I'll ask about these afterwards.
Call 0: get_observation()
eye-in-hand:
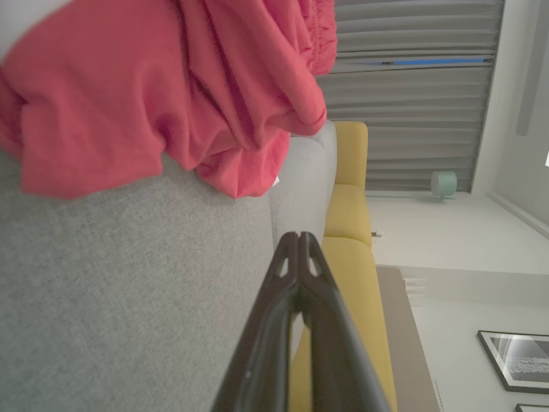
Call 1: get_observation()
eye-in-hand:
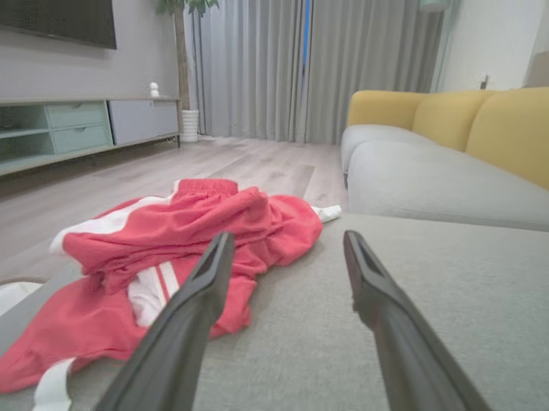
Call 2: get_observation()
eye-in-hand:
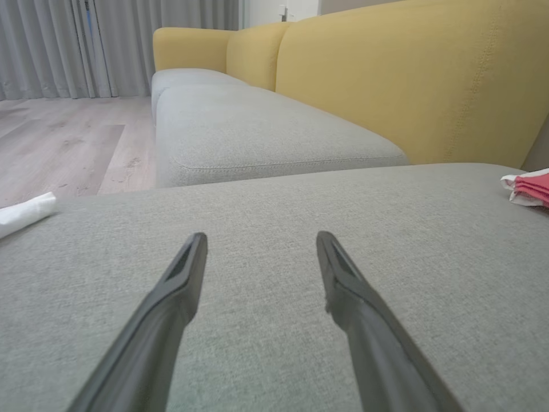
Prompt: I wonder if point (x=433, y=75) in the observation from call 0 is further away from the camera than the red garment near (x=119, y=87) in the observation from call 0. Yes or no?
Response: yes

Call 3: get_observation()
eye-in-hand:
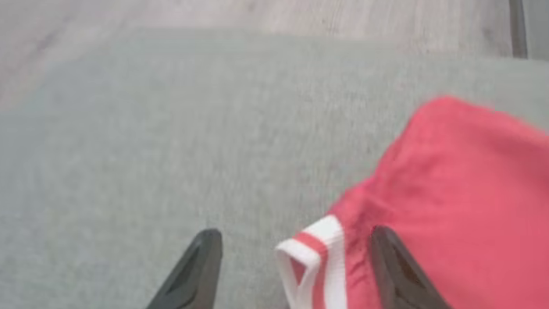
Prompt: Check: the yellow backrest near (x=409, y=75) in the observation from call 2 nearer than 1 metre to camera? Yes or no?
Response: yes

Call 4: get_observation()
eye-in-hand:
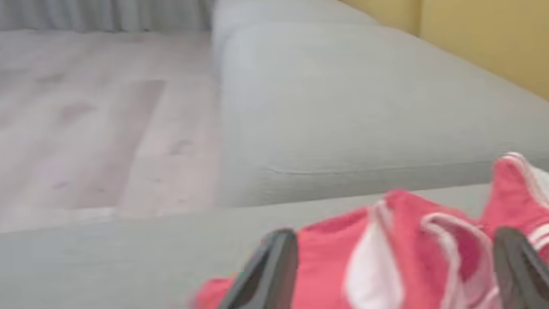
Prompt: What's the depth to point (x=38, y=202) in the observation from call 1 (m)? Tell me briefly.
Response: Point (x=38, y=202) in the observation from call 1 sits about 1.49 metres away.

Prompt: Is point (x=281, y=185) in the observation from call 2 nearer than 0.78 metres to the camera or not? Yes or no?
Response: yes

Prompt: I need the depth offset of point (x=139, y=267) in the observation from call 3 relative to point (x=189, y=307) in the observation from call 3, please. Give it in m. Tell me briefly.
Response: That's about 0.07 metres.

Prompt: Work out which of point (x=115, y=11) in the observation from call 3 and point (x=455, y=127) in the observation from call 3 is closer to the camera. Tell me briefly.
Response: The nearer one is point (x=455, y=127) in the observation from call 3.

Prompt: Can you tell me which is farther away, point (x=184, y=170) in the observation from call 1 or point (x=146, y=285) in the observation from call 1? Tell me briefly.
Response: Point (x=184, y=170) in the observation from call 1 lies farther out.

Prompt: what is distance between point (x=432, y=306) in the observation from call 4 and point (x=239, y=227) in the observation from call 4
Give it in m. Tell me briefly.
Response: roughly 0.23 metres

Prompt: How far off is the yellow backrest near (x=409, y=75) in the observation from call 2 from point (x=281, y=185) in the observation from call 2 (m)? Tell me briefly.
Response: I get 0.57 metres.

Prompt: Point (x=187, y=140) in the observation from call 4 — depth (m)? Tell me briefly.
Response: Point (x=187, y=140) in the observation from call 4 sits about 1.70 metres away.

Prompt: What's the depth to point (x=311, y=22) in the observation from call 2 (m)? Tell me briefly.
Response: That's 1.21 metres.

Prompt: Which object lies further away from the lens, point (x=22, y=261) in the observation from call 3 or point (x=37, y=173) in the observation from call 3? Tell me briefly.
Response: Point (x=37, y=173) in the observation from call 3, by depth.

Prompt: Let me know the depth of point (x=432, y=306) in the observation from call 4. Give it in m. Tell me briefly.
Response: Maybe 0.17 metres.

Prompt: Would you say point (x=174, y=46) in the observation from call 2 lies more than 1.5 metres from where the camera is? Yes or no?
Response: yes

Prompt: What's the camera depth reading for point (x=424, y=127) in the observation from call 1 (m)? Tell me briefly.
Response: It's roughly 2.24 metres from the lens.

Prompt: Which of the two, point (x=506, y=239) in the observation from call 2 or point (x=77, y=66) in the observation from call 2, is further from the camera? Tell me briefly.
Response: Point (x=77, y=66) in the observation from call 2, it's more distant.

